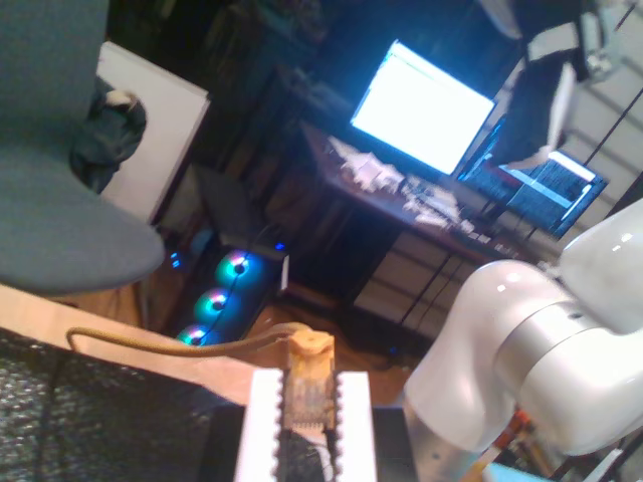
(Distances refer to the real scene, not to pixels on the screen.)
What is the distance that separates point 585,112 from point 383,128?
2.852 feet

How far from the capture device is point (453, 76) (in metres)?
2.120

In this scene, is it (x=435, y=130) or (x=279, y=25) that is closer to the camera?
(x=435, y=130)

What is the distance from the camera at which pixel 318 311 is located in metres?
2.930

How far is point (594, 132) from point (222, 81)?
5.301 feet

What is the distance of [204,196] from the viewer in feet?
6.499

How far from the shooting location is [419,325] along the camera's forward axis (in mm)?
3169

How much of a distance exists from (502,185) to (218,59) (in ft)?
4.533

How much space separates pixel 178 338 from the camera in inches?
74.99

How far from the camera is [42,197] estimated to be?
1373 millimetres

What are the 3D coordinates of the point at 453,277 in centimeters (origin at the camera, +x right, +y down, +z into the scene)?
(65.3, 16.0, 305.8)

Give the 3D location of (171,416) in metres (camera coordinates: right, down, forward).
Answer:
(-0.130, 0.147, 0.531)

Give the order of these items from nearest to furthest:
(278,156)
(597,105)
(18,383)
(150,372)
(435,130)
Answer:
(18,383), (150,372), (435,130), (597,105), (278,156)

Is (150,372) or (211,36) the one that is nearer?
(150,372)

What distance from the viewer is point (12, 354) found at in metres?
0.485

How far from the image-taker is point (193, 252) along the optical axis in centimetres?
193.3

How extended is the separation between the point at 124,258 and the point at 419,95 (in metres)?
1.214

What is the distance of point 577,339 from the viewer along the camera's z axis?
498 mm

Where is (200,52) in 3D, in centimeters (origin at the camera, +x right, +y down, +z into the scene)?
(-54.8, -86.5, 276.5)

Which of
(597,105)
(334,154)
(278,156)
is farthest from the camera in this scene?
(278,156)

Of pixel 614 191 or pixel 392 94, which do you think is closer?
pixel 392 94

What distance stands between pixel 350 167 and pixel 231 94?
1190 millimetres

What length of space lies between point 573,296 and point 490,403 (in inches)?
4.77
